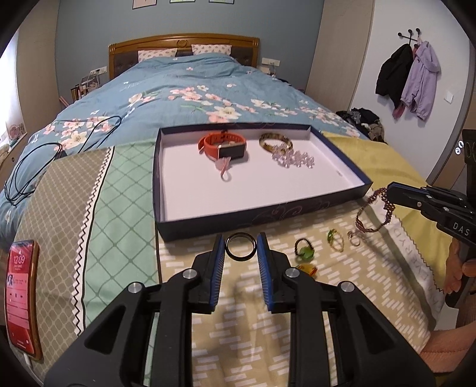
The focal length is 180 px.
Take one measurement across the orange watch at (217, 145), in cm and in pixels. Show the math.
Real size ≈ 7.5 cm
Edges: (197, 146), (246, 145)
Apparent size = sqrt((246 - 197)^2 + (146 - 145)^2) = 49 px
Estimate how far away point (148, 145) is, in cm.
27.4
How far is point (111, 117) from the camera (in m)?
0.597
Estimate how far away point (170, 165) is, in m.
0.243
